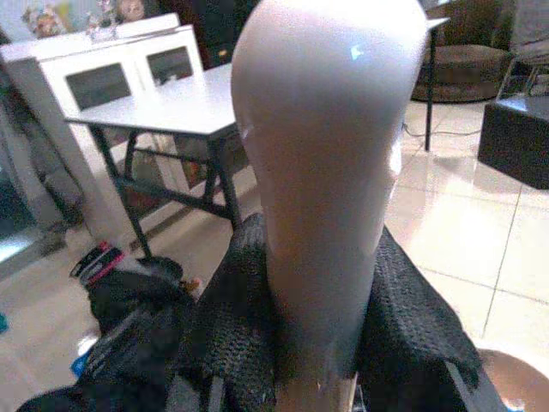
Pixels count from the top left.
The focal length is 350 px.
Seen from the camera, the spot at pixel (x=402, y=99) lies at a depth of 6.3 centimeters.
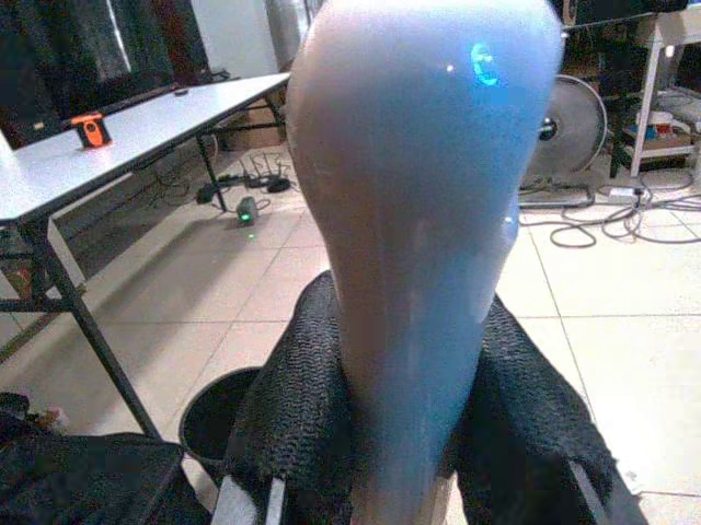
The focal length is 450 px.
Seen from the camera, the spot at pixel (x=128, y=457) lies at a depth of 86.3 centimeters.
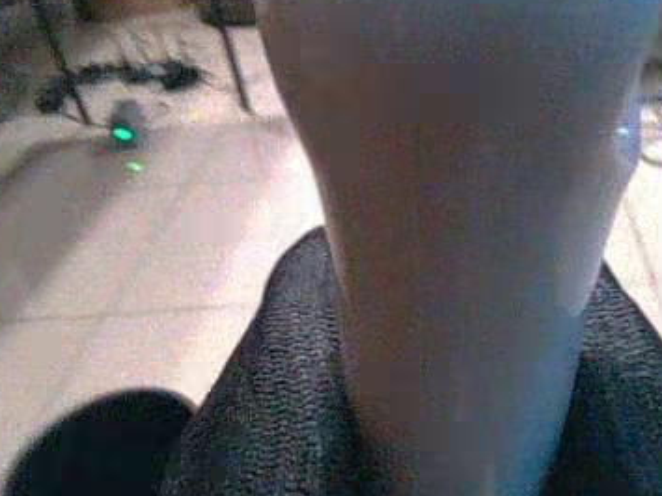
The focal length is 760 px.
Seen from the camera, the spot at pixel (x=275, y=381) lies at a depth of 6.2 centimeters.
